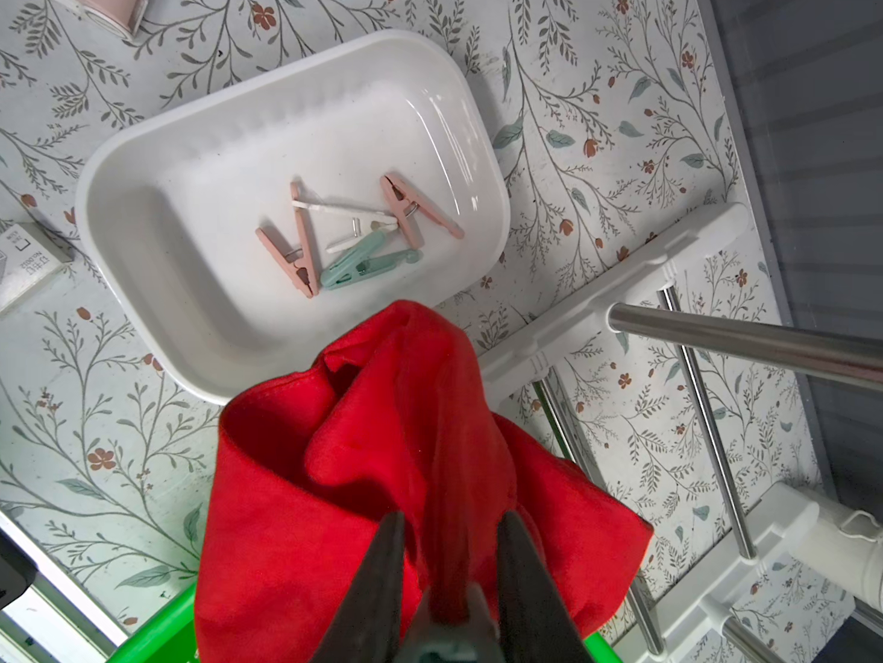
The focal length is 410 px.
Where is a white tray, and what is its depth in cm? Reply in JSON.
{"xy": [366, 110], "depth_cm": 31.0}
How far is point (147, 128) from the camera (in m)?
0.216
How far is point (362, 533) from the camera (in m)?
0.172
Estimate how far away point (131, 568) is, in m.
0.295
